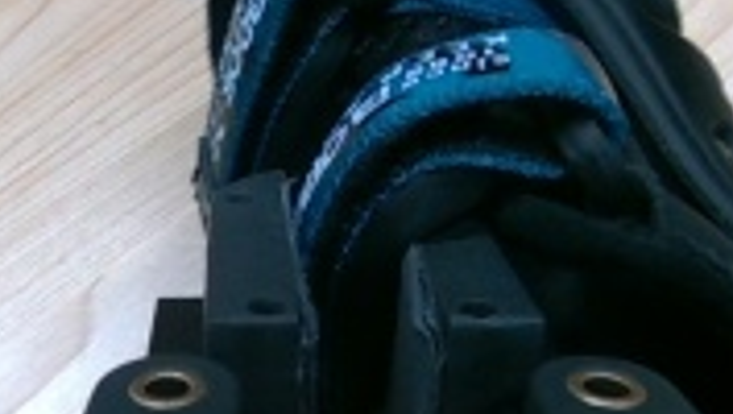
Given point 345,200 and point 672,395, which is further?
point 345,200

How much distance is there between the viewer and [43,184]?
0.223 metres

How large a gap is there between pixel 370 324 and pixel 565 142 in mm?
31

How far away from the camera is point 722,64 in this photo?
0.736ft

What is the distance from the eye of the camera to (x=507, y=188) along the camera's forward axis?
10.6 centimetres

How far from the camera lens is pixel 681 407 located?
7.6cm

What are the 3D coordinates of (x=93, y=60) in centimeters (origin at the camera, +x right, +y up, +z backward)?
(-7.5, 4.0, -24.4)

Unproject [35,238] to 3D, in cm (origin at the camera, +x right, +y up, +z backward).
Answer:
(-8.2, -0.8, -21.4)

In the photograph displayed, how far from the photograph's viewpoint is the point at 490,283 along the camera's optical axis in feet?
0.296

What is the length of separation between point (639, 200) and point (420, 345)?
0.034m

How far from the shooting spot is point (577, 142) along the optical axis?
107mm

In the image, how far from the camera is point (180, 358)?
7.9 centimetres

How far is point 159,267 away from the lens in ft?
0.678

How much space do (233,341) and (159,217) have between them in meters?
0.138

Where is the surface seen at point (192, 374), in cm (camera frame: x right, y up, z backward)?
(-1.5, -1.5, -7.7)

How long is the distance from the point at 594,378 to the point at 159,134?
0.551ft

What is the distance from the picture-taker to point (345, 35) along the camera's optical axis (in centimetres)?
12.8

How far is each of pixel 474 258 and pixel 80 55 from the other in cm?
18.2
